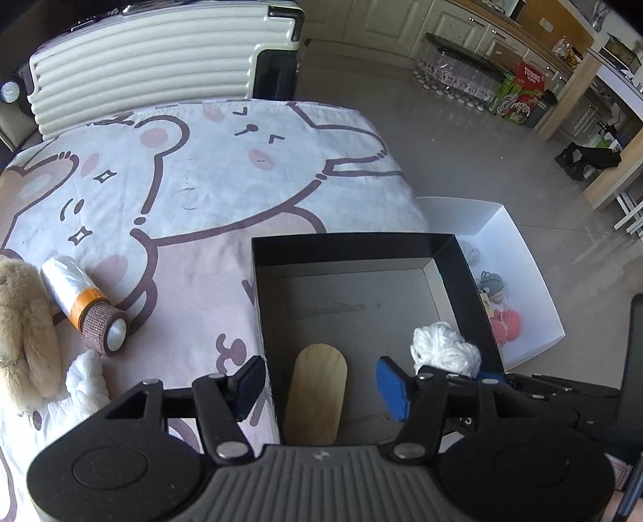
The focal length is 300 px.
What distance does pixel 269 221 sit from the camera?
32.2cm

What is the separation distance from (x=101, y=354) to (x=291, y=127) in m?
0.399

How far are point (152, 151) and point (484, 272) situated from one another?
644mm

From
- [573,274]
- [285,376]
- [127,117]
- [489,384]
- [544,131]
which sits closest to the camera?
[489,384]

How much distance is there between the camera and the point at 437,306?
1.038 feet

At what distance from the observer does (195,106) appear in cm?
38.5

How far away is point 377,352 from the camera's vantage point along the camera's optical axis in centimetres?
28.1

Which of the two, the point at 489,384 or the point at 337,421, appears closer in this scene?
the point at 489,384

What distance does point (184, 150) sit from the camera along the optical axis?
35.1 centimetres

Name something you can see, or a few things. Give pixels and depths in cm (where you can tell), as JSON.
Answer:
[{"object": "ribbed suitcase", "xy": [152, 60], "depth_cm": 30.0}, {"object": "rounded wooden board", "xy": [318, 394], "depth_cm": 22.9}, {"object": "tan plush toy", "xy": [21, 317]}, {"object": "black open box", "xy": [349, 249], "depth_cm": 27.0}]

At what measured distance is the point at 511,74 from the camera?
0.931 m

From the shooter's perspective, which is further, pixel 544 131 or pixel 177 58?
pixel 544 131

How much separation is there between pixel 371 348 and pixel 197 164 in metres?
0.311

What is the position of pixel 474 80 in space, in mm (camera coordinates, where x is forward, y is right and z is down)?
(956, 688, -944)

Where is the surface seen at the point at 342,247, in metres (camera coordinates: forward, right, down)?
(0.266, 0.019, -0.040)

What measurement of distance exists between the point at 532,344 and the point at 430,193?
433 millimetres

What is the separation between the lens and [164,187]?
31.7 cm

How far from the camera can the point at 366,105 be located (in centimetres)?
84.6
